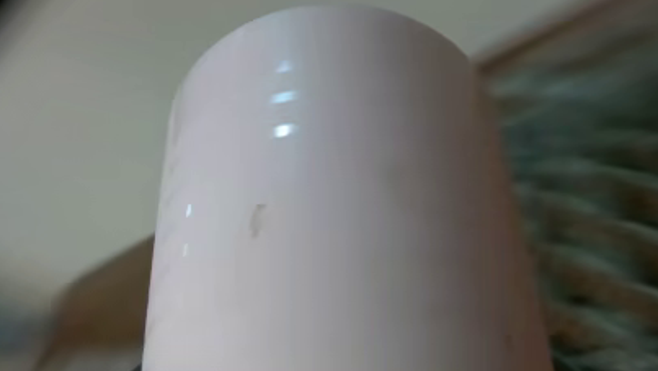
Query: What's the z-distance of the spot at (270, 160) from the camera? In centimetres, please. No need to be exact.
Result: 7 centimetres.
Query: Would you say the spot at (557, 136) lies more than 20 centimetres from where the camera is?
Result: Yes.
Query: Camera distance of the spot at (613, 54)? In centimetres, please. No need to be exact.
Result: 40 centimetres.
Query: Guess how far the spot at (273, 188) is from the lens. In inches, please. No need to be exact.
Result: 3 inches.
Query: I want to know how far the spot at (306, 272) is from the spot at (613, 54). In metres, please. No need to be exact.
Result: 0.42 metres.
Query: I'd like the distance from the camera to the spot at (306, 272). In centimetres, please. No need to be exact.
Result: 7 centimetres.
